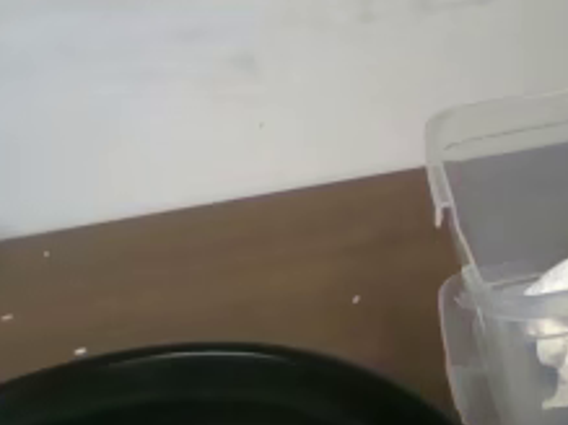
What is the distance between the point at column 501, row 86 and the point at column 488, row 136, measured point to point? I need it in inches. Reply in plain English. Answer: The direct distance between the point at column 501, row 86 and the point at column 488, row 136 works out to 9 in.
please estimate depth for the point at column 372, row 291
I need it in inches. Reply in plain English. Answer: The distance between the lens and the point at column 372, row 291 is 19 in.
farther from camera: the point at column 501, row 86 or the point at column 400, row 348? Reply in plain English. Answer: Given the point at column 501, row 86 and the point at column 400, row 348, the farther one from the lens is the point at column 501, row 86.
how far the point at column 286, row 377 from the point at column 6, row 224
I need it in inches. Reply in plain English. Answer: The estimated distance from the point at column 6, row 224 to the point at column 286, row 377 is 14 in.
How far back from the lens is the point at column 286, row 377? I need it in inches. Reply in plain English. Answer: The camera sees the point at column 286, row 377 at a depth of 16 in.
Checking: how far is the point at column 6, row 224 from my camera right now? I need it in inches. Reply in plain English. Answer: Along the camera's viewing axis, the point at column 6, row 224 is 27 in out.
